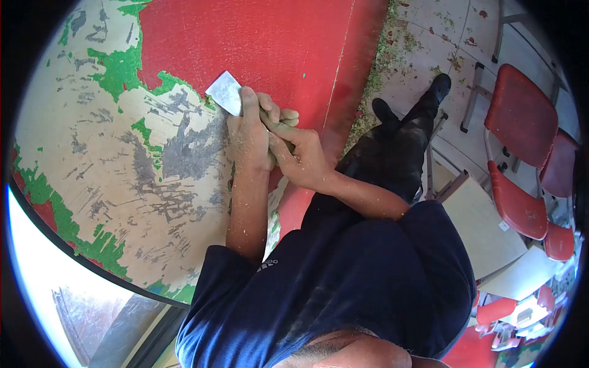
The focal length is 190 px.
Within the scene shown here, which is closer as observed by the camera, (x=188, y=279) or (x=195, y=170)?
(x=195, y=170)

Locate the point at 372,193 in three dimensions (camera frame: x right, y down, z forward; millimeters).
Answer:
(125, 3, 310)

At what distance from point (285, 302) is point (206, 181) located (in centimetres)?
21.5

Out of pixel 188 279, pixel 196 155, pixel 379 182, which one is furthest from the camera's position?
pixel 379 182

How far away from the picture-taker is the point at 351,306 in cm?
17.2

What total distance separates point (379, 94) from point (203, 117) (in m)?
1.187

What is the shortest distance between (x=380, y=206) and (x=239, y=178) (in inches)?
9.57

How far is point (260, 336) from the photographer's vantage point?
17.0 cm

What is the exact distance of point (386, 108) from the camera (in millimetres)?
1064

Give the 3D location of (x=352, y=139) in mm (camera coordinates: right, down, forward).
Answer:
(403, -402, 1378)

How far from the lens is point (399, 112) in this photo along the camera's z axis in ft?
3.378

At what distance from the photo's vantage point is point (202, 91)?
183 mm

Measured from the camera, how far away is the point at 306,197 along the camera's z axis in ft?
3.227

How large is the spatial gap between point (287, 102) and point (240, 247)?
1.030 feet

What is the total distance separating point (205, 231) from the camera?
0.332m

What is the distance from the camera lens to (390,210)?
0.322 metres

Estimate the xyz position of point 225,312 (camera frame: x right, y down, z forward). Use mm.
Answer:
(-100, 162, 201)

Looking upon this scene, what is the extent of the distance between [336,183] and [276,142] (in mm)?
109

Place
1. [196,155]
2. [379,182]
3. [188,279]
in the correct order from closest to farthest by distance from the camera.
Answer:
[196,155] < [188,279] < [379,182]

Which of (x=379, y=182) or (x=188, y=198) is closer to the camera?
(x=188, y=198)

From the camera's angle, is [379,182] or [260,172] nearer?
[260,172]

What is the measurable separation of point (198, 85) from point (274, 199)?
18.21 inches

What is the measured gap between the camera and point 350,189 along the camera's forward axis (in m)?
0.295
